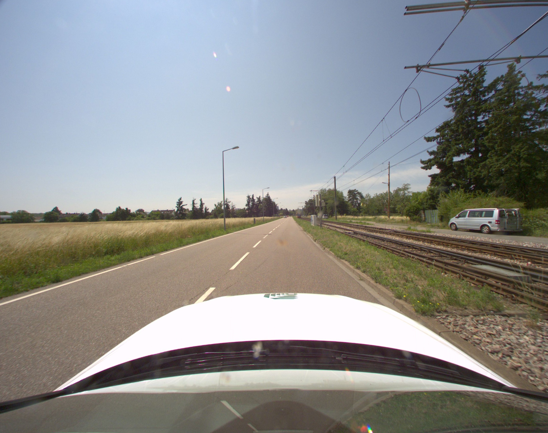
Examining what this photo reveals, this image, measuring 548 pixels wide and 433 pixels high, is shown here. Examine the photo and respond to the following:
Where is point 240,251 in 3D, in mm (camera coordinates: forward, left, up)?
(9031, 1629, -1571)

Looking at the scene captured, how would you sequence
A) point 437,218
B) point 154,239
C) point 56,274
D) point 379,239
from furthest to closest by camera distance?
point 437,218 → point 379,239 → point 154,239 → point 56,274

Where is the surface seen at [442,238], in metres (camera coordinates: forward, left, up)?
(12.63, -10.14, -1.40)

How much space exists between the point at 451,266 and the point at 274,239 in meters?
9.66

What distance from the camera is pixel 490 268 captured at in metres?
5.36

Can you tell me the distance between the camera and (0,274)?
199 inches

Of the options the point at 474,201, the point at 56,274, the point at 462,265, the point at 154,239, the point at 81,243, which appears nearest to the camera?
the point at 56,274

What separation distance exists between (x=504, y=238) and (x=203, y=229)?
69.0ft

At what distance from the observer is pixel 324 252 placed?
880 cm

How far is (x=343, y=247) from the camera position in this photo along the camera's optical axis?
8291 millimetres

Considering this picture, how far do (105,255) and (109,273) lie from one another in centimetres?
318

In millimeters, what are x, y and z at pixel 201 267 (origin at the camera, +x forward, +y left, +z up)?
(6302, 2353, -1595)

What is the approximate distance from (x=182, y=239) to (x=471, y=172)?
110ft

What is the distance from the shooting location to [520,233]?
48.7 ft

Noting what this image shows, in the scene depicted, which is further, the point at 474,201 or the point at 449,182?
the point at 449,182

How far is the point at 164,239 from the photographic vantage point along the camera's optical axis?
1194 centimetres

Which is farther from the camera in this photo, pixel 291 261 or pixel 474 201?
pixel 474 201

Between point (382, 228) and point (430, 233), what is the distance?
598 cm

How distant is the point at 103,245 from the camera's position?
8126mm

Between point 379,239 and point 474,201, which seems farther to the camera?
point 474,201

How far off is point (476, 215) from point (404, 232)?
6730 mm

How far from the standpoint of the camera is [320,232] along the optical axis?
1576cm

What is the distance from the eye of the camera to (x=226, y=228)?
23.9 meters
